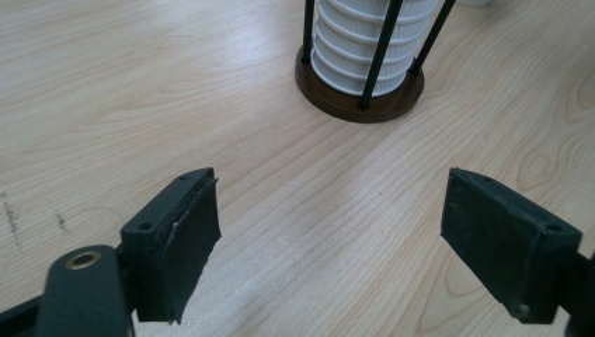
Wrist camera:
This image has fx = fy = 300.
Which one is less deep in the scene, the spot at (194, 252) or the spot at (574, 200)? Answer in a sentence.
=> The spot at (194, 252) is closer to the camera.
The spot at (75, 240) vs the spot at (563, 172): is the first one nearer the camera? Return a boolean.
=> true
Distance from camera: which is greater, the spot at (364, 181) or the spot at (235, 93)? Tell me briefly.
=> Farther: the spot at (235, 93)
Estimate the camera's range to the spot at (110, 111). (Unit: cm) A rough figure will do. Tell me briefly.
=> About 21 cm from the camera.
